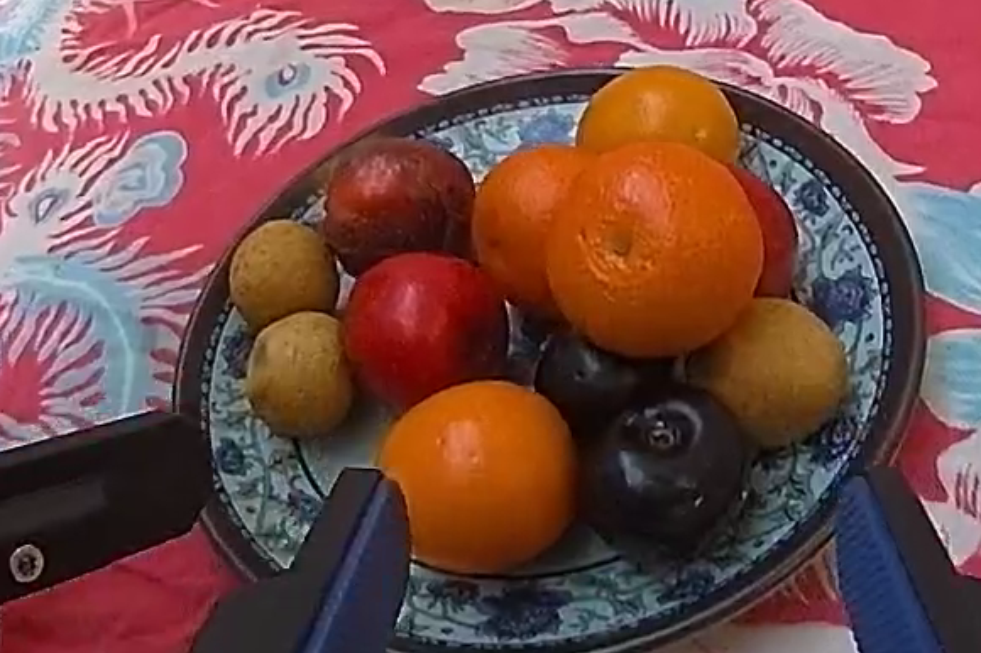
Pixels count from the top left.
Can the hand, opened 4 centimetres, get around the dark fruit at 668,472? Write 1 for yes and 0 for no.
1

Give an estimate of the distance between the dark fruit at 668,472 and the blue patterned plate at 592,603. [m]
0.029 metres

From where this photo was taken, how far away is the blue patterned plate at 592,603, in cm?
16.3 centimetres

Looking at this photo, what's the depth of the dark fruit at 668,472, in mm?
155 millimetres

